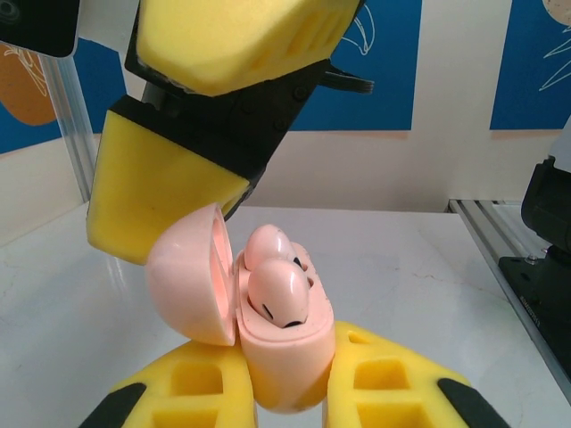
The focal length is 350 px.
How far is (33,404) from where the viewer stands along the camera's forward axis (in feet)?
0.924

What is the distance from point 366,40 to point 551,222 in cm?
39.4

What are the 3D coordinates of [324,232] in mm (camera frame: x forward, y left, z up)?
(537, -58, -31)

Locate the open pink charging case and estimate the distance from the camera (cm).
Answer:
[284, 352], 6.5 cm

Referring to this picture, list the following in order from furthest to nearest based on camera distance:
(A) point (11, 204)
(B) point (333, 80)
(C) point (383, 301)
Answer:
(A) point (11, 204), (C) point (383, 301), (B) point (333, 80)

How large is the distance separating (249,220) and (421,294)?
30.3 cm

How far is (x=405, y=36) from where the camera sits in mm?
540

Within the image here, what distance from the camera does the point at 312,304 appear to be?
7.3cm

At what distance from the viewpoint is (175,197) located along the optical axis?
0.374ft

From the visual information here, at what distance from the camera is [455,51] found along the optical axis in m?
0.535

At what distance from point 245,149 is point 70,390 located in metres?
0.280

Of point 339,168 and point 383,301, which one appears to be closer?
point 383,301

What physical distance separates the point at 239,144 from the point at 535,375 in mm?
306

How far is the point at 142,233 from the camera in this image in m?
0.100

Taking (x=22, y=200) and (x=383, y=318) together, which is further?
(x=22, y=200)

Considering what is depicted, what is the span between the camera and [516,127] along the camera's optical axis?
56.3cm

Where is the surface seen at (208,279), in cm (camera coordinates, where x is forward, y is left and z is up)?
(6.3, 1.4, -1.2)

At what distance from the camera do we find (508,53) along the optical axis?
1.715 feet
